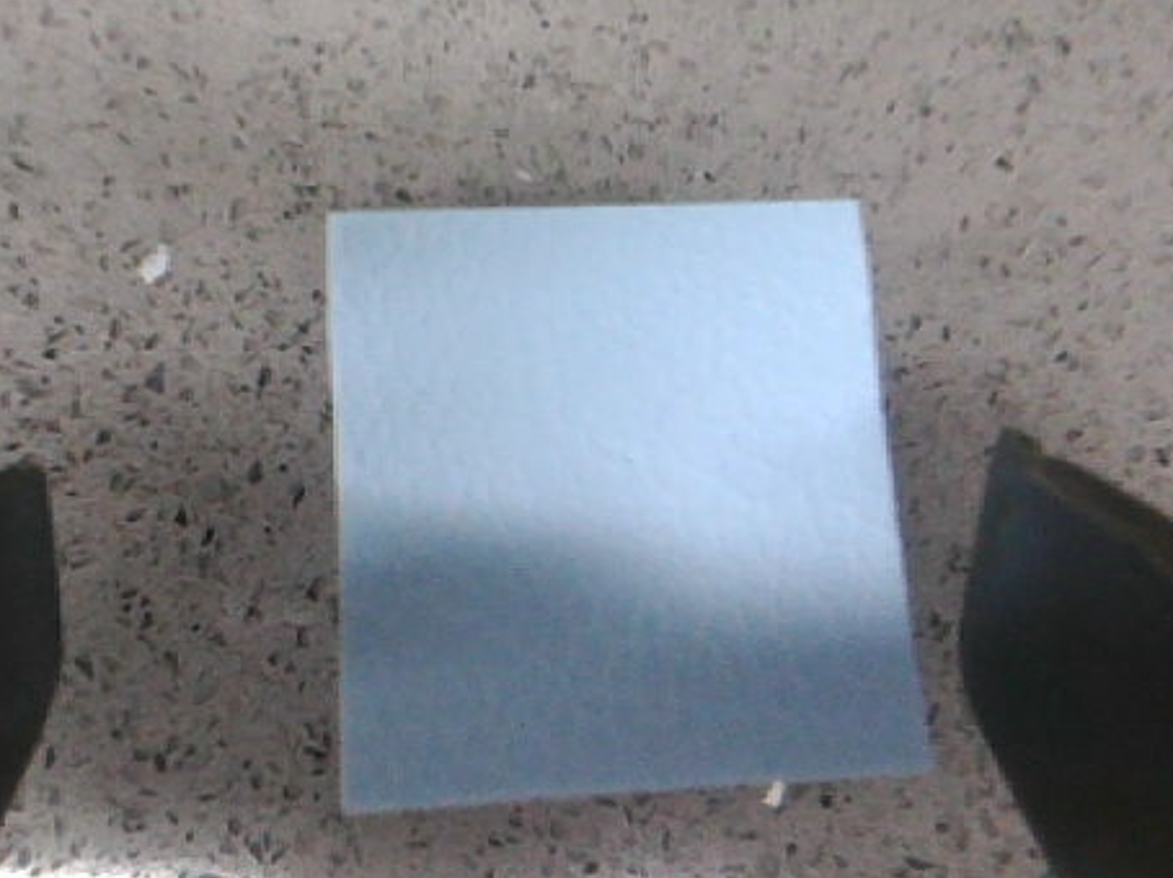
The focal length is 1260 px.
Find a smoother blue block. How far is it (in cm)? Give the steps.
Pixel: (626, 574)
Edges: (620, 208), (637, 788)
Apparent span = √((637 − 620)² + (788 − 208)²) = 580 px
Actual span ≈ 5.9 cm
Distance = focal length × actual span / apparent span = 1260 × 5.9 / 580 = 12.8 cm
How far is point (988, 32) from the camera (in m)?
0.217
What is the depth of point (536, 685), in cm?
12.5
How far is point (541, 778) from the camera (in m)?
0.123
